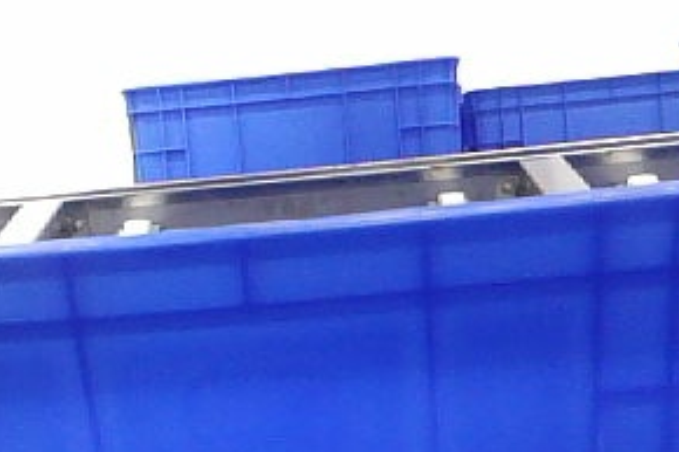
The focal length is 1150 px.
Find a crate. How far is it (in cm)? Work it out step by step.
Position in the image: (371, 113)
Edge pixels: (131, 137), (460, 104)
Size in pixels = sqrt((460 - 131)**2 + (137 - 104)**2) = 331 px
Actual size ~ 42.2 cm
Distance = focal length * actual size / size in pixels = 1150 * 42.2 / 331 = 146.6 cm
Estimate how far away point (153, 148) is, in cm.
149.3
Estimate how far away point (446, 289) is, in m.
0.444
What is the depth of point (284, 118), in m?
1.482
